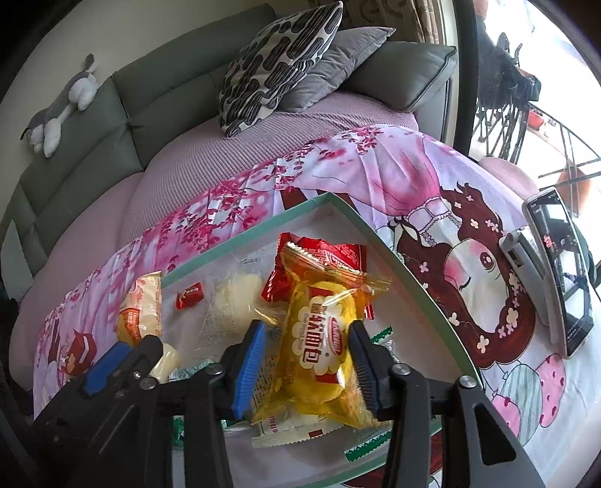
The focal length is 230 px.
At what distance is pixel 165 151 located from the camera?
24.28 inches

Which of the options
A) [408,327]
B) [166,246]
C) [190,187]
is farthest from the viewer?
[190,187]

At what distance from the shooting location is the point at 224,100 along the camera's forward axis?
42.6 cm

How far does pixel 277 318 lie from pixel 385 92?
0.579 m

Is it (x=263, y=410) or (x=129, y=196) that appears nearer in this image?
(x=263, y=410)

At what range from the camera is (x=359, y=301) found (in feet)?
0.434

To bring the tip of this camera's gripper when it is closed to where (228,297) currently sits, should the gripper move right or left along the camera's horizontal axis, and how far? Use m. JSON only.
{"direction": "left", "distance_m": 0.059}

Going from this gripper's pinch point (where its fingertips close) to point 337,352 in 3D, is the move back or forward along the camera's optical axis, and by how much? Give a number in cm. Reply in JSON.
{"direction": "back", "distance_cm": 2.1}

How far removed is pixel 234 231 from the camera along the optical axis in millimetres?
275

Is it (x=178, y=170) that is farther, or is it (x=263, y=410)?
(x=178, y=170)

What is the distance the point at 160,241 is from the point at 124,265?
0.091m

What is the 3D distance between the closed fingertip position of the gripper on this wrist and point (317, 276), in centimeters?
3.1

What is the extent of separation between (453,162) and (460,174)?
31 millimetres

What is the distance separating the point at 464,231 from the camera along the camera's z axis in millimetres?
200

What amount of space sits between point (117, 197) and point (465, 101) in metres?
1.427

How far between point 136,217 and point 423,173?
1.780 feet

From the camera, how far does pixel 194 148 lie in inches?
18.79

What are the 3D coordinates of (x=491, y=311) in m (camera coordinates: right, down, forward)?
(0.163, 0.040, 0.150)

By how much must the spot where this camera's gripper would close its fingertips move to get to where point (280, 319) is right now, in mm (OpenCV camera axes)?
(-18, 0, 23)

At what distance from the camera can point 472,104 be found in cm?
61.7

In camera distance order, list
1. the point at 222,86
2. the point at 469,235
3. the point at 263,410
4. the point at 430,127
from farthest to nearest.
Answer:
1. the point at 430,127
2. the point at 222,86
3. the point at 469,235
4. the point at 263,410

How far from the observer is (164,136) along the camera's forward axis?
66.5 centimetres

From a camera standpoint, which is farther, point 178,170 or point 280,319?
point 178,170

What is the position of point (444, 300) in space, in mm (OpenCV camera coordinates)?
(119, 30, 169)

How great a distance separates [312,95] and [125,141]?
31.02 inches

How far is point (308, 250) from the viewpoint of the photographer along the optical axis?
154mm

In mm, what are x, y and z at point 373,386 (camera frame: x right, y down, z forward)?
(24, 43, 71)
